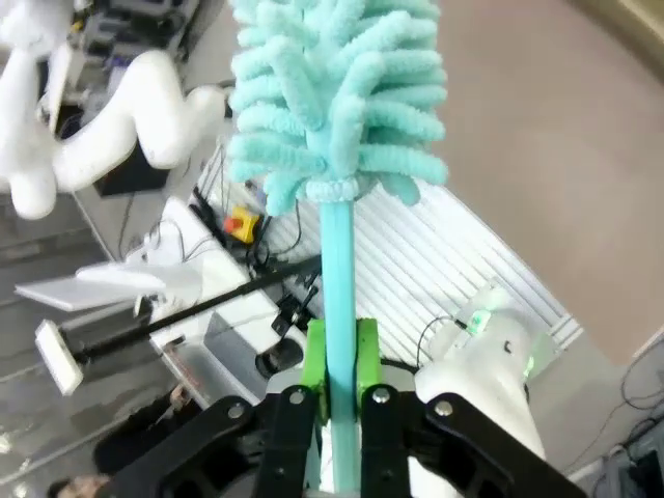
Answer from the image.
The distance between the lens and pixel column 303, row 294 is 92.7 cm.
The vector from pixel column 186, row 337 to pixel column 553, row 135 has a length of 118.4 cm.
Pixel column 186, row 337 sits 118.5 cm from the camera.
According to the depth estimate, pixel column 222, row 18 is 186.4 cm from the camera.
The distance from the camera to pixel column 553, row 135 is 51.2 cm.
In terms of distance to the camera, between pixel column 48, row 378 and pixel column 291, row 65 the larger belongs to pixel column 48, row 378.
